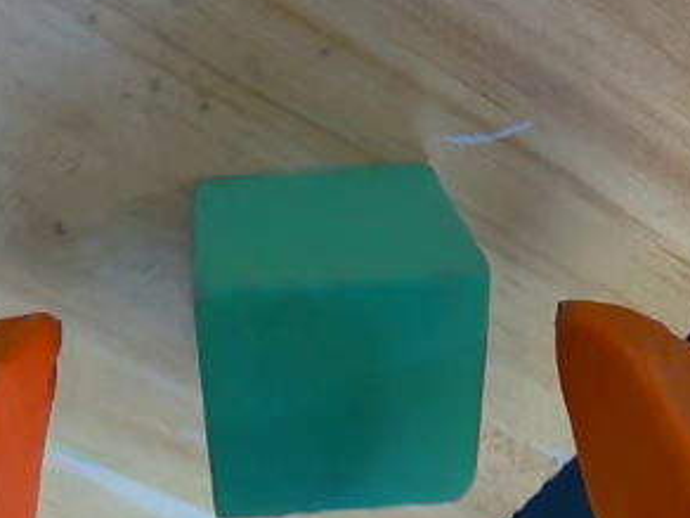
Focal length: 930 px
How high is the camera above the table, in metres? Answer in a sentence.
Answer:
It's 0.148m up.
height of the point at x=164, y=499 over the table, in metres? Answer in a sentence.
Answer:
It's 0.000m up.
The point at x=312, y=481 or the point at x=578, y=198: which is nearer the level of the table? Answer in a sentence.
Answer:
The point at x=578, y=198 is lower.
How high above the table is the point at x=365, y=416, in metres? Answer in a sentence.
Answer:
It's 0.041m up.
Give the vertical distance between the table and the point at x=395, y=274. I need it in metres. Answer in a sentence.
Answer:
Its height is 0.039m.
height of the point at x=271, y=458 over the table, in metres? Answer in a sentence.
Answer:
Its height is 0.041m.
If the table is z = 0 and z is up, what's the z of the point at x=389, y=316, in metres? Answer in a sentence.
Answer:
Its height is 0.040m.
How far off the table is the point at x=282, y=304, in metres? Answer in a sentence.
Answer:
It's 0.040m up.
